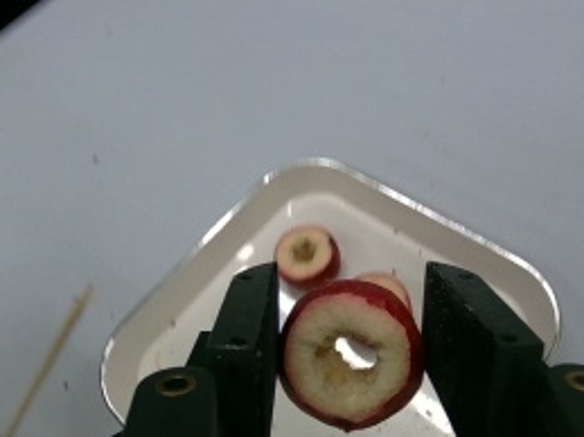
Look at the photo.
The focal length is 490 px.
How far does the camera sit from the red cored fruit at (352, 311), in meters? about 0.083 m
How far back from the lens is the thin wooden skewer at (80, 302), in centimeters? about 25.7 cm
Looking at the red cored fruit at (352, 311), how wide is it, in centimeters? about 2.3 cm
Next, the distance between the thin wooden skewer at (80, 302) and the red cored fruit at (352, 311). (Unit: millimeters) about 216 mm
